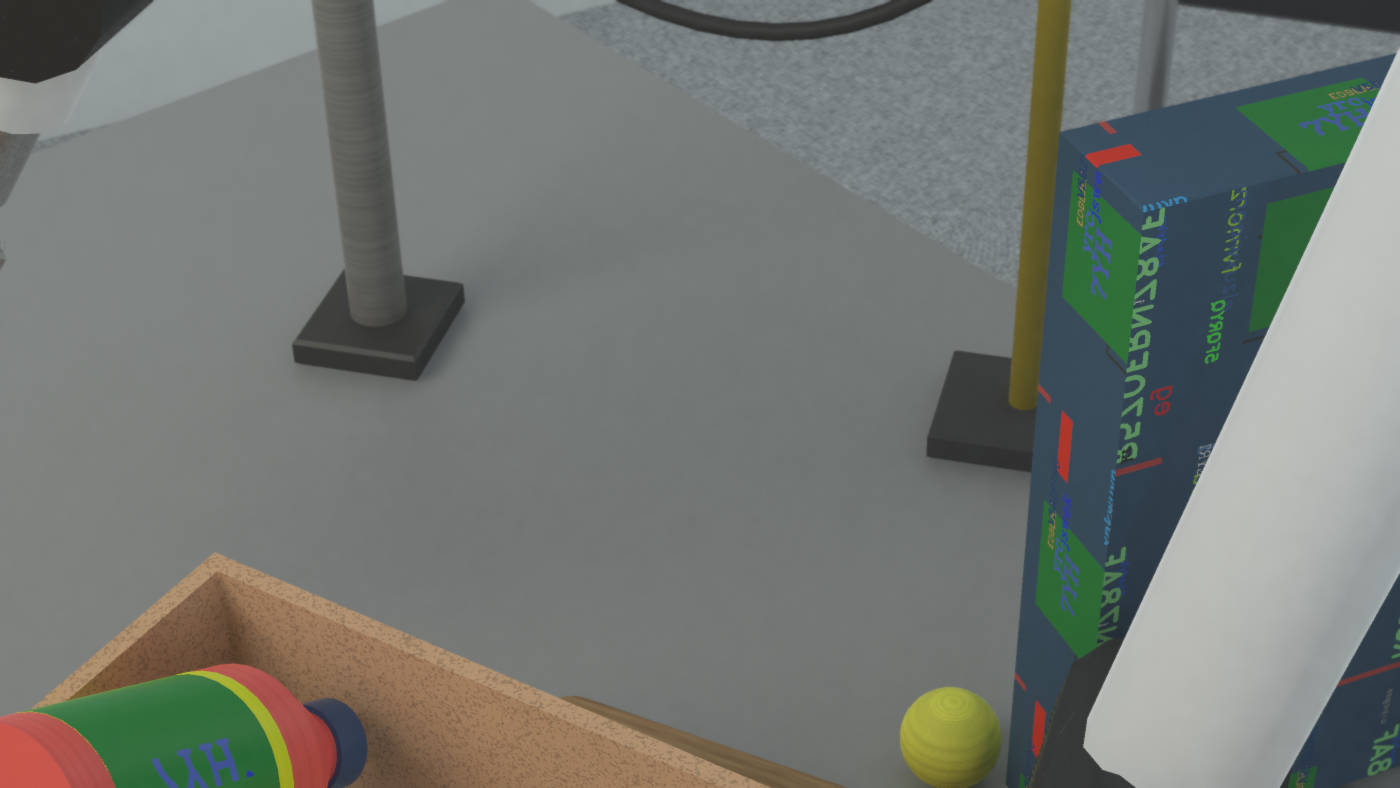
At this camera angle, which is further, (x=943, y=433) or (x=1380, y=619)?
(x=943, y=433)

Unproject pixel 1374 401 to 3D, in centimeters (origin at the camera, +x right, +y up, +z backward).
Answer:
(17.8, -0.2, -63.7)

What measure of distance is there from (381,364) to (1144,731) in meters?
0.537

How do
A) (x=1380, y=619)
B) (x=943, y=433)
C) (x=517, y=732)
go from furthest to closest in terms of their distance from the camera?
(x=943, y=433) → (x=1380, y=619) → (x=517, y=732)

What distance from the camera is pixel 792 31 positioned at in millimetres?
1043

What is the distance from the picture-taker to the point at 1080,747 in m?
0.773

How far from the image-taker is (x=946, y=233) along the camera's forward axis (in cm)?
296.0

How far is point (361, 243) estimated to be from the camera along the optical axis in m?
1.160

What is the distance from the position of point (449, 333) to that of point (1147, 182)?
0.535m

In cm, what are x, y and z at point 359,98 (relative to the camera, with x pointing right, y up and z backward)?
(-15.7, 13.7, -111.4)

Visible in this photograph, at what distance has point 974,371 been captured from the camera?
1150mm

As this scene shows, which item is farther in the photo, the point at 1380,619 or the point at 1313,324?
the point at 1380,619

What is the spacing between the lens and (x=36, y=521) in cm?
109.5

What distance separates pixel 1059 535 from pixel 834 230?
45.8 centimetres

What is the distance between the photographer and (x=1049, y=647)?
87.7 cm

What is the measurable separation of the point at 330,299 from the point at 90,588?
218 millimetres

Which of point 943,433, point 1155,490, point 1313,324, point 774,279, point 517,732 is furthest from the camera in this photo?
point 774,279

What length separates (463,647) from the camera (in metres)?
1.022

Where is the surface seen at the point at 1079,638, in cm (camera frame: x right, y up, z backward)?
(13.4, -8.6, -85.1)

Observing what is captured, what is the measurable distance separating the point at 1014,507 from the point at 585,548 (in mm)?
195

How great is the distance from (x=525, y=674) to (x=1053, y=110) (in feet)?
1.077

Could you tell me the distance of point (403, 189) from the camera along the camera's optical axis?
132.1 centimetres

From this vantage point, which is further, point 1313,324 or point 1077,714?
point 1077,714
